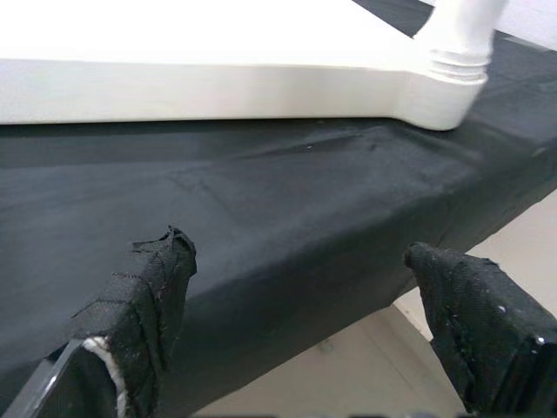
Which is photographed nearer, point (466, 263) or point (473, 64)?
point (466, 263)

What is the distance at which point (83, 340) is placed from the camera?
2.37 inches

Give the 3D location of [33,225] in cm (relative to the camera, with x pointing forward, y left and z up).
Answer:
(17.0, 11.9, -0.6)

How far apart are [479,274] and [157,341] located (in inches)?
2.88

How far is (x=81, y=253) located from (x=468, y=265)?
0.157 m

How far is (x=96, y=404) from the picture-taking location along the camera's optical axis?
0.209 feet

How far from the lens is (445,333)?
0.087 metres

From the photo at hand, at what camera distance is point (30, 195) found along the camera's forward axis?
18.4 centimetres

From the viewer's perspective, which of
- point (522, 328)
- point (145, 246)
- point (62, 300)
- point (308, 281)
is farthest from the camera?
point (308, 281)

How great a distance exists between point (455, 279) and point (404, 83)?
231 mm

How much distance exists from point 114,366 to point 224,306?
0.108m

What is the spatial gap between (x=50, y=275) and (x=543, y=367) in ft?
0.556

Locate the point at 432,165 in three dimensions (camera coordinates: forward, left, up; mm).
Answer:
(264, -111, 34)

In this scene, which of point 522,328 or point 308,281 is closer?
point 522,328

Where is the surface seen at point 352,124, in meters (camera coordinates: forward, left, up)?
(0.290, -0.056, 0.071)

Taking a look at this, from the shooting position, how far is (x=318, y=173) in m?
0.237

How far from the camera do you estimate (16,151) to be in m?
0.207

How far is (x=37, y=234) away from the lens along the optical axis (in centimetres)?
16.7

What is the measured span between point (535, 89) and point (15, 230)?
20.05 inches

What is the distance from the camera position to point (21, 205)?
0.178 metres

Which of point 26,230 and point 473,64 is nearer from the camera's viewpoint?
point 26,230

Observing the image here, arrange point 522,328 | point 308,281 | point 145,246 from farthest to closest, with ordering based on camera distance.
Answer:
point 308,281, point 145,246, point 522,328

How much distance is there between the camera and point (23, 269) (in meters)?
0.152
